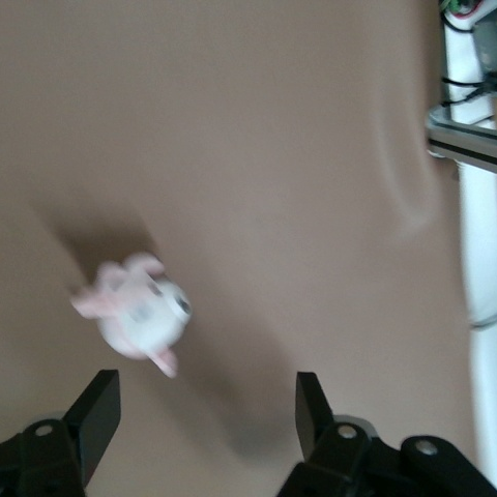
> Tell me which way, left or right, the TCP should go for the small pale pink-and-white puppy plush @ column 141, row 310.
left
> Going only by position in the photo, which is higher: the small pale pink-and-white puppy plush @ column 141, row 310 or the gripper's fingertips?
the small pale pink-and-white puppy plush @ column 141, row 310
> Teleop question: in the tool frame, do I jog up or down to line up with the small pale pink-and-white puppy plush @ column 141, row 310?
down
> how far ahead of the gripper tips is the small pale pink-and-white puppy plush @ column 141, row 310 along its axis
353mm
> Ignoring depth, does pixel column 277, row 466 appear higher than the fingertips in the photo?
no
